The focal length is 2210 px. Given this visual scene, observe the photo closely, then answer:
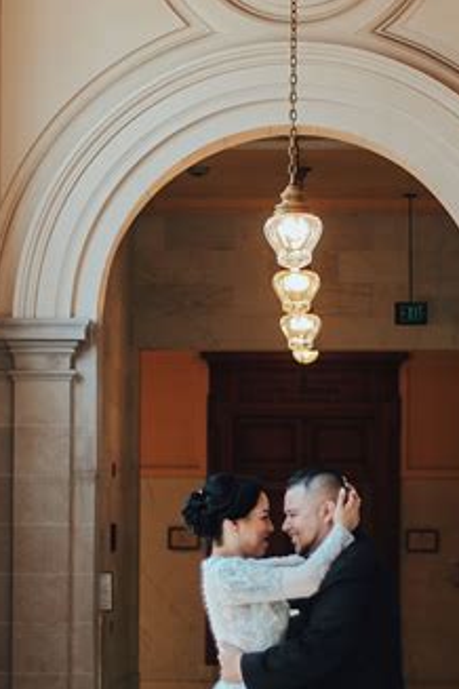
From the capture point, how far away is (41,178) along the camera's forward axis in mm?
15641

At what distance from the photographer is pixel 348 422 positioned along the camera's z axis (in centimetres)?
2379

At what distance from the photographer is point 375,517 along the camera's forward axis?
932 inches

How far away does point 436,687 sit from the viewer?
22.9 metres

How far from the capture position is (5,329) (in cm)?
1541

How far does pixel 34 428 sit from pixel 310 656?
29.1 ft

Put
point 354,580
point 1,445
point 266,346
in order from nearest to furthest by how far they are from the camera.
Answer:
point 354,580, point 1,445, point 266,346

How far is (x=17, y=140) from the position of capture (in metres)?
15.7

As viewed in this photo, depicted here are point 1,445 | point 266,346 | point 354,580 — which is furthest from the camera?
point 266,346

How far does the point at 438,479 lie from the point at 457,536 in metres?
0.65

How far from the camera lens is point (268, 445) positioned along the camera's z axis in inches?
934

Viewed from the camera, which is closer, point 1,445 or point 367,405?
point 1,445

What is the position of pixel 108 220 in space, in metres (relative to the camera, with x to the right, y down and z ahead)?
(-0.85, -0.88, 15.61)

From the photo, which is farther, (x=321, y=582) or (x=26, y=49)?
(x=26, y=49)

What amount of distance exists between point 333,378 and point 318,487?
16.9 metres

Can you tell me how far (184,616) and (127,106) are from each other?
9.08 meters

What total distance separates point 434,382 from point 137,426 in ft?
13.1

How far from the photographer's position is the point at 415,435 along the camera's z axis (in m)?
23.9

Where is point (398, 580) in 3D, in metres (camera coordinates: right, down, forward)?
(1.83, 2.54, 23.76)

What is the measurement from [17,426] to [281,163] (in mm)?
5344

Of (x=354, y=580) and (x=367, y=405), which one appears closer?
(x=354, y=580)

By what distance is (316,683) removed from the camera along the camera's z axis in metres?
6.80

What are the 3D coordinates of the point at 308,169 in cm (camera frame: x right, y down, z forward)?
(71, -157, 1983)
